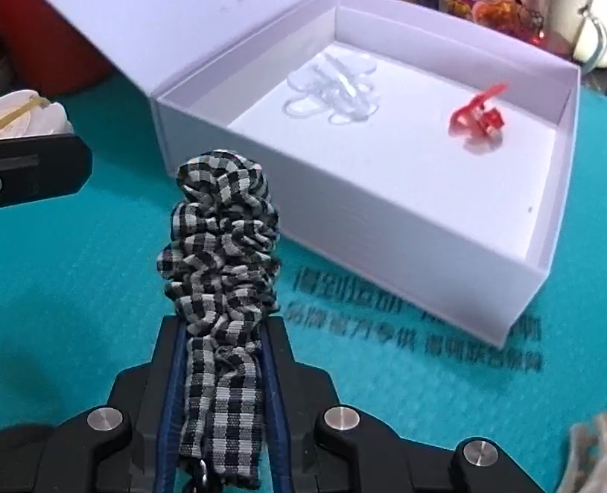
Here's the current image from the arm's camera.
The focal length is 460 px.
Operator: distance from camera to the spot at (30, 18)?
Robot: 11.0 in
Operator: Depth ordering question: the spot at (119, 139) in front of the spot at (491, 348) relative to the camera? (yes/no)
Robot: no
Operator: Tell me the distance from the viewpoint to the spot at (356, 328).
Robot: 8.7 in
Operator: Compare the depth of the spot at (83, 103) and the spot at (337, 249); which is closer to the camera?
Robot: the spot at (337, 249)
Operator: Estimate the real-world distance between the spot at (119, 139) and the spot at (547, 336).
Robot: 12.0 in
Operator: what depth is the spot at (547, 336) at
Robot: 8.6 in
Operator: How far are the spot at (30, 18) and the spot at (491, 348) from each other?
Robot: 15.2 in
